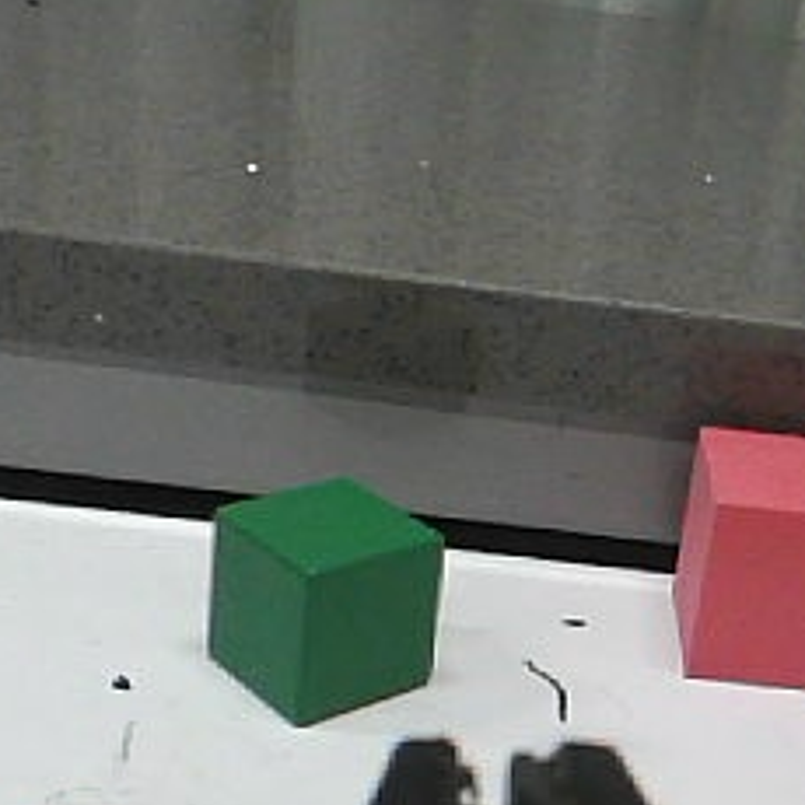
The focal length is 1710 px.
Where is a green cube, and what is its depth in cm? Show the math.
Position in the image: (323, 572)
Edge pixels: (327, 481), (327, 715)
Apparent span = 715 - 481 = 234 px
True span ≈ 6.8 cm
Depth = focal length · true span / apparent span = 1710 · 6.8 / 234 = 49.7 cm
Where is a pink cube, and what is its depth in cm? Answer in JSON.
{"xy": [796, 519], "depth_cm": 50.4}
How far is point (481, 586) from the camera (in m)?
0.564
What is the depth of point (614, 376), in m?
0.566
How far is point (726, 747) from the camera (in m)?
0.494
